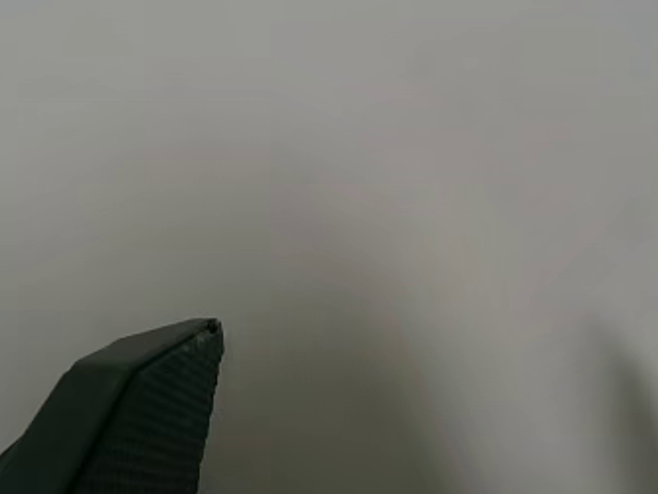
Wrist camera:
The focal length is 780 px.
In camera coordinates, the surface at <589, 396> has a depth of 13.1 centimeters.
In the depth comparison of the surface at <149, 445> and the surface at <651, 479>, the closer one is the surface at <149, 445>.
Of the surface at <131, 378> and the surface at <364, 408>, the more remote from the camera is the surface at <364, 408>.
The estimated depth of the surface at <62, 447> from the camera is 6.6 centimeters.
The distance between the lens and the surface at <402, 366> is 12.9 centimeters.
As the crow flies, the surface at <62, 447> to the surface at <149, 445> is 1.2 centimeters.
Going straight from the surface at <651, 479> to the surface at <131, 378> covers 8.9 centimeters.
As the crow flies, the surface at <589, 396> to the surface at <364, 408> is 4.1 centimeters.
